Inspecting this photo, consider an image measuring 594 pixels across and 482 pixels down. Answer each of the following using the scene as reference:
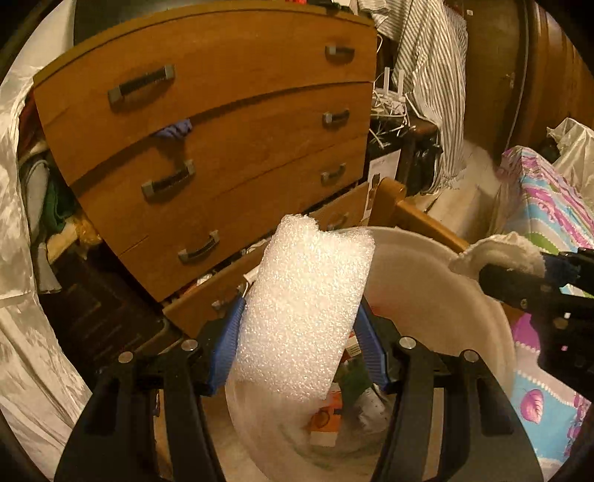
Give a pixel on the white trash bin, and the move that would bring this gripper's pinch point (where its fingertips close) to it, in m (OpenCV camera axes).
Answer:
(426, 260), offset (0.128, -0.021, 0.071)

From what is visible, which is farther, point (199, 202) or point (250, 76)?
point (199, 202)

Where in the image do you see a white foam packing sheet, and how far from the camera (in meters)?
[304, 307], 0.092 meters

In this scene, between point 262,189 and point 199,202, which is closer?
point 199,202

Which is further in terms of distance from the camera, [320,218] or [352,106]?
[320,218]

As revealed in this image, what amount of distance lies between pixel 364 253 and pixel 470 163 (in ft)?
6.660

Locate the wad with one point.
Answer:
[501,251]

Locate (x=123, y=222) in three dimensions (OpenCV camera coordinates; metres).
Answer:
(-0.322, -0.043, 0.323)

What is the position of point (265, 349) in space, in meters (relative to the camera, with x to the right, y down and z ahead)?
(-0.013, 0.041, 0.082)

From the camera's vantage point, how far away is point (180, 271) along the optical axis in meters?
0.483

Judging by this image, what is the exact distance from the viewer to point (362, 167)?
736mm

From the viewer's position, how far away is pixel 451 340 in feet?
0.624

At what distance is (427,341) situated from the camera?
224 millimetres

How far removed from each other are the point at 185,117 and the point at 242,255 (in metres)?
0.387

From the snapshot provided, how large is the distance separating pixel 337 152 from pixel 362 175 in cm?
19.7

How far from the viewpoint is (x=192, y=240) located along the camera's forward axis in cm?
46.1

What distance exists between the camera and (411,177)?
93.8 centimetres

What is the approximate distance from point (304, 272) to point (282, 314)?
23mm

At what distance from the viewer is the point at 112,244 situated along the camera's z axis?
32.8 cm

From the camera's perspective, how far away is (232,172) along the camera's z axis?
0.431m
